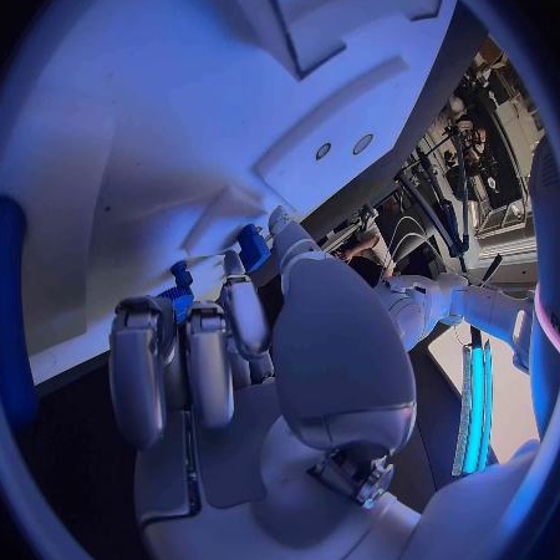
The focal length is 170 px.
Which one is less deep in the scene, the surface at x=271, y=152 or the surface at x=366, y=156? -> The surface at x=271, y=152.
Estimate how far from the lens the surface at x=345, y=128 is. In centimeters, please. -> About 8.8 cm from the camera.
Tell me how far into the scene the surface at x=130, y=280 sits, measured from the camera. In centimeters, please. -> That's 8.6 cm.
